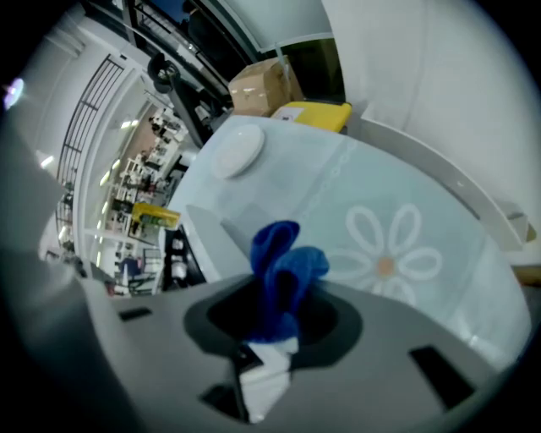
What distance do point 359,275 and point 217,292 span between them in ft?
0.485

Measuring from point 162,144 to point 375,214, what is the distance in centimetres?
572.8

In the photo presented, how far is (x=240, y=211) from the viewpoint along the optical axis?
0.233 meters

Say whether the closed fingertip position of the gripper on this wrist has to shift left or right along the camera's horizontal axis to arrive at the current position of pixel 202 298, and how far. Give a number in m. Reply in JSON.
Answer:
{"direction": "left", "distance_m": 0.032}

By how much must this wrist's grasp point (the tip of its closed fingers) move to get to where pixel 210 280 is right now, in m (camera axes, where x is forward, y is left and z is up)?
(0.009, 0.060, -0.018)

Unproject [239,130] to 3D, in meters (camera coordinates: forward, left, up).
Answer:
(0.294, 0.090, 0.214)

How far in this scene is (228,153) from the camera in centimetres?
29.2

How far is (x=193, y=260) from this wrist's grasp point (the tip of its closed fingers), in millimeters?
99

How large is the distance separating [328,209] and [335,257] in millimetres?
63

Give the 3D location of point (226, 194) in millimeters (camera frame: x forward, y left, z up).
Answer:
(268, 105, 40)

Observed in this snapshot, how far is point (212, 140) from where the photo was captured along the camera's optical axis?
0.400 meters

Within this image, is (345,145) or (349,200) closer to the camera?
(349,200)

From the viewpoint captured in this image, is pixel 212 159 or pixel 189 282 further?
pixel 212 159

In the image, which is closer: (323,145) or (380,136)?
(323,145)

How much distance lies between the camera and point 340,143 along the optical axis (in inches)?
6.95

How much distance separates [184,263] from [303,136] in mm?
283

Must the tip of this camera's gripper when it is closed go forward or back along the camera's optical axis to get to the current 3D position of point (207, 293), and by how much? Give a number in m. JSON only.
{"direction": "back", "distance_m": 0.045}

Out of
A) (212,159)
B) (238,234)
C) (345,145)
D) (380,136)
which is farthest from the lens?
(380,136)

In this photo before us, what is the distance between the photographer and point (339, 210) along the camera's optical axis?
155 millimetres

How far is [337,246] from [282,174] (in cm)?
14.1

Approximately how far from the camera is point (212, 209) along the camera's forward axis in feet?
0.911

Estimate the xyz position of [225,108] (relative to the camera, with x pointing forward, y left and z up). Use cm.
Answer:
(220.7, 105.4, 225.0)

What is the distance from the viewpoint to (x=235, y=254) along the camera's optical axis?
6.54 inches

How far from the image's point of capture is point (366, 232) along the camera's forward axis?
5.20 inches

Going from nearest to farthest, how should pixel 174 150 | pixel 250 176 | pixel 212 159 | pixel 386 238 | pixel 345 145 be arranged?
pixel 386 238 → pixel 345 145 → pixel 250 176 → pixel 212 159 → pixel 174 150

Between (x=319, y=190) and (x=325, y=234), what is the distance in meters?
0.062

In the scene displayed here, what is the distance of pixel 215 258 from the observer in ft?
0.441
